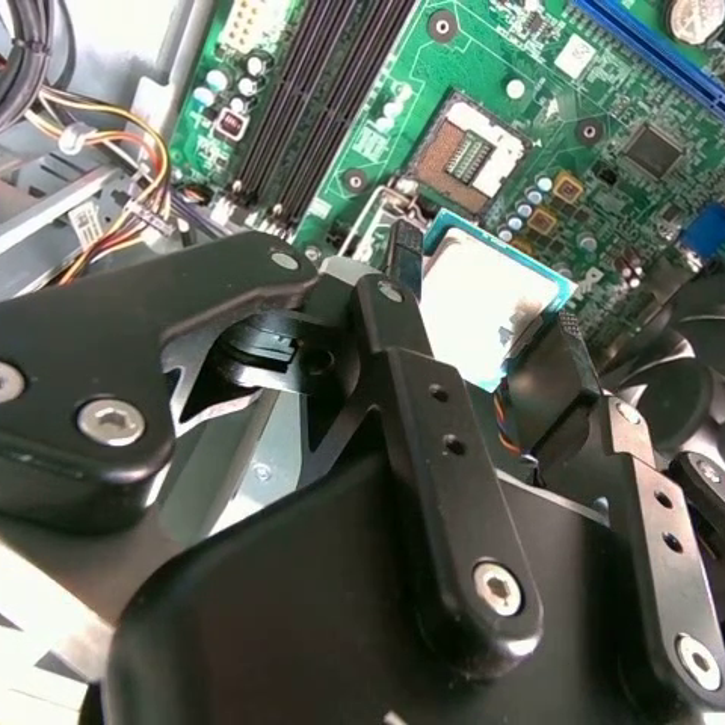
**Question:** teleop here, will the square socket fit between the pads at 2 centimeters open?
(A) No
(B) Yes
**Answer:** (A)

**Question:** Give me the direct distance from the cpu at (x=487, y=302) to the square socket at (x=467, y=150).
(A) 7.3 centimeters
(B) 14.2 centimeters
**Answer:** (B)

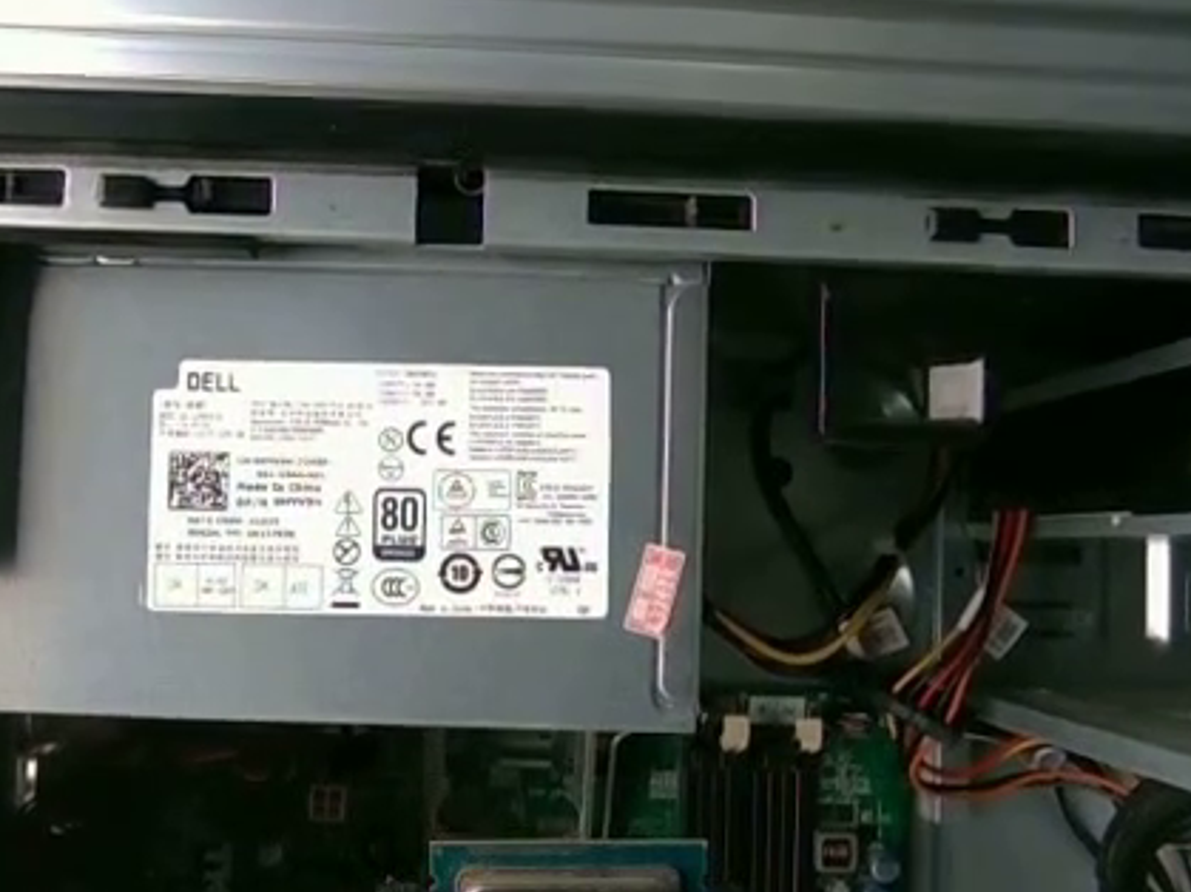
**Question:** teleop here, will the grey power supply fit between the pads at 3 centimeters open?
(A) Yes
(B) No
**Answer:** (B)

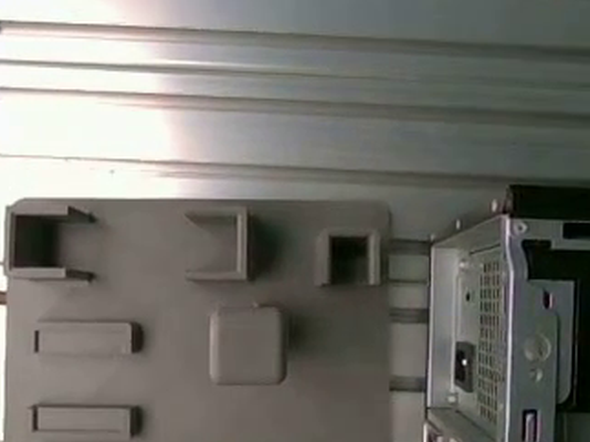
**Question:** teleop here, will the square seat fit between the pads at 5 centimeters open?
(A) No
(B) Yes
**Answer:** (B)

